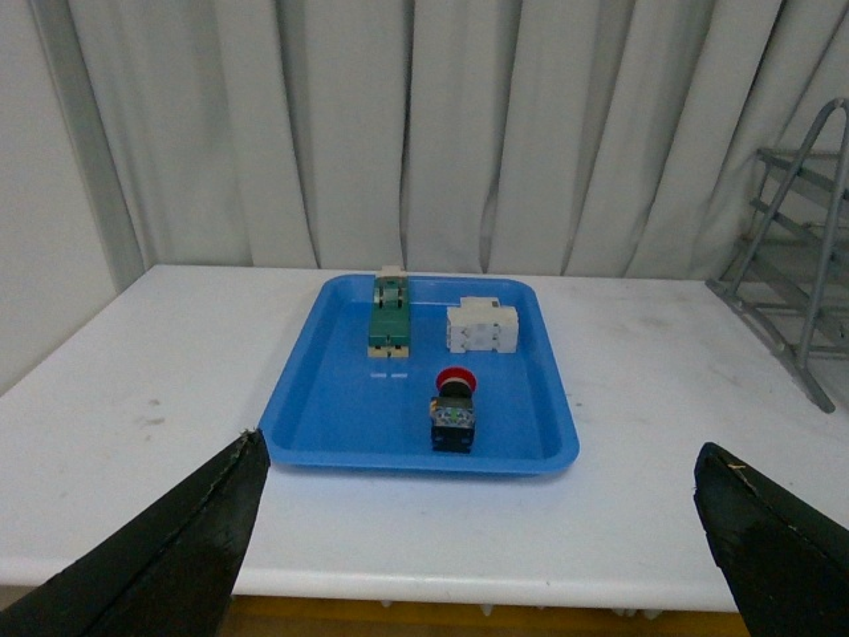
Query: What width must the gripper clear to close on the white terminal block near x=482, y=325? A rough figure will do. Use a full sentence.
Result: From the image, the width of the white terminal block near x=482, y=325 is estimated at 76mm.
